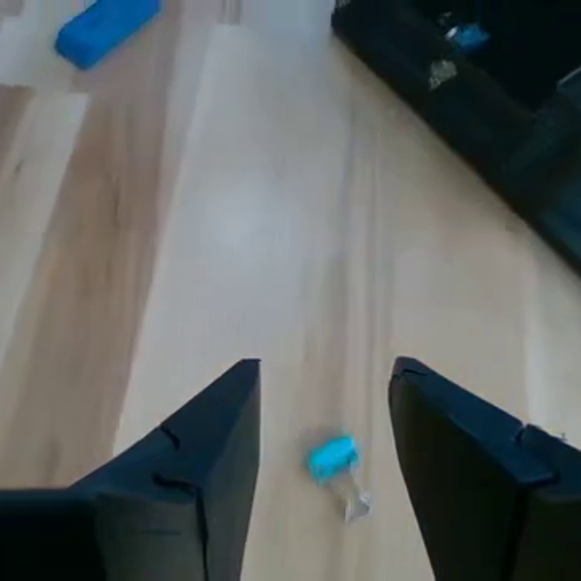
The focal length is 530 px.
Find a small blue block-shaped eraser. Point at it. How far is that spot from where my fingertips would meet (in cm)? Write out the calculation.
Where the fingertips would meet: at (334, 382), depth ≈ 10.9 cm
Small blue block-shaped eraser: at (334, 457), depth ≈ 16.2 cm
Forward = object depth − fingertip depth = 16.2 − 10.9 = 5.3 cm
Right of the fingertips ≈ 0.5 cm
Down from the fingertips ≈ 3.2 cm
Total distance = √(forward² + right² + down²) = √(5.3² + 0.5² + 3.2²) = 6.2 cm
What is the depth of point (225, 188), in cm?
20.4
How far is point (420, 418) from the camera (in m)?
0.089
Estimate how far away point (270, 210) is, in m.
0.201
